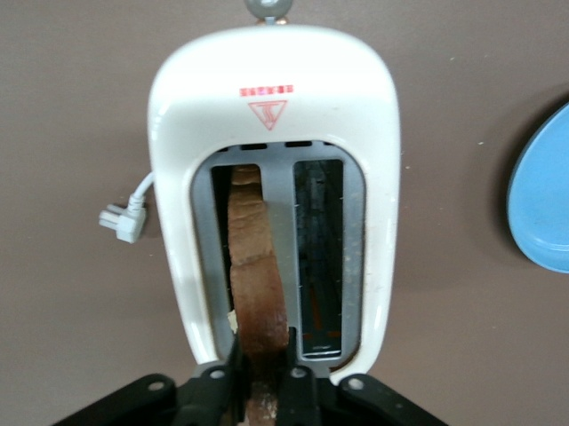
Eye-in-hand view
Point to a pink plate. No pink plate visible.
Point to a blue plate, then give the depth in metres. (547, 195), 0.35 m
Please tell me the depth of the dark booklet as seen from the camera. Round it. Not in frame.
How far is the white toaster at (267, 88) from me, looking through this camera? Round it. 0.15 m.
